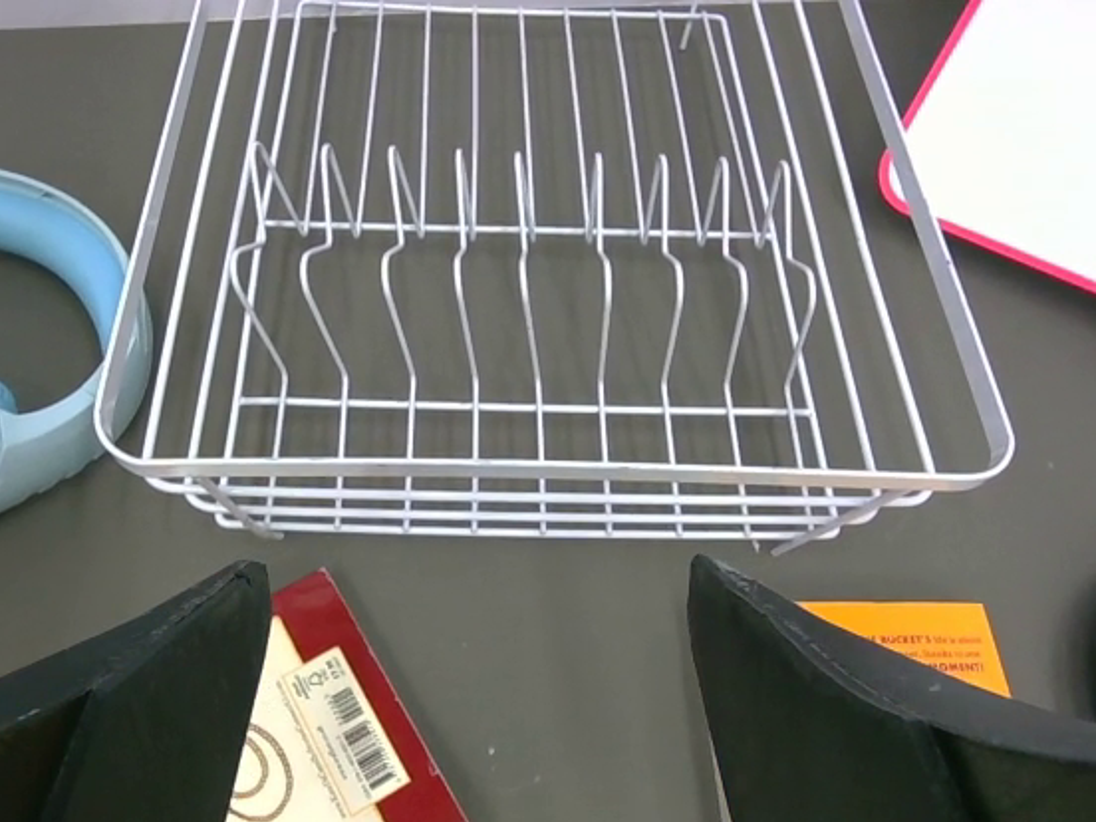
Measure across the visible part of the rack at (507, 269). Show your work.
True size: about 30.9 cm
Edges: (128, 275), (956, 275)
Apparent size = 956 - 128 = 828 px
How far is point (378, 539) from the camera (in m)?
0.355
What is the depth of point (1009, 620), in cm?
35.4
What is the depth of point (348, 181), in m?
0.447
